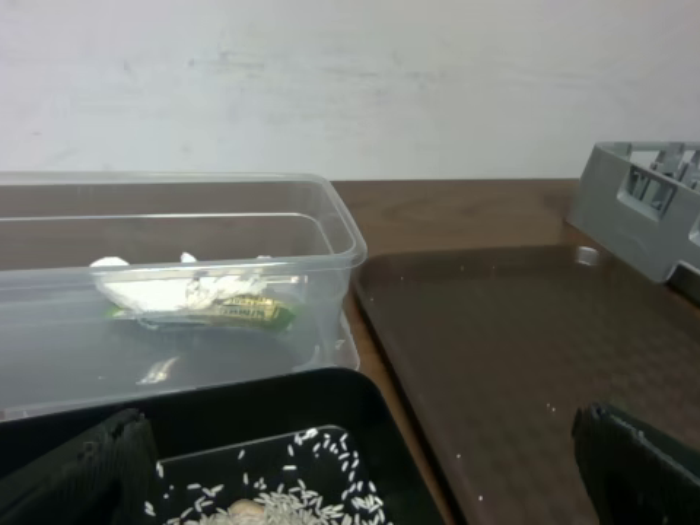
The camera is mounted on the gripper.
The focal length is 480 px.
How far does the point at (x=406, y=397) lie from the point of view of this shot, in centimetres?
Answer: 31.8 cm.
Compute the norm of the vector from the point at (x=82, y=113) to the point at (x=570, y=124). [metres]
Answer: 0.634 m.
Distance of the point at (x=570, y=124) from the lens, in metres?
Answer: 0.683 m.
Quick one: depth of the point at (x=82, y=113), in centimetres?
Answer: 50.4 cm.
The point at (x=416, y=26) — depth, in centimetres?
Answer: 55.1 cm.
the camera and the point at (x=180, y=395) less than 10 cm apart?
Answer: No.
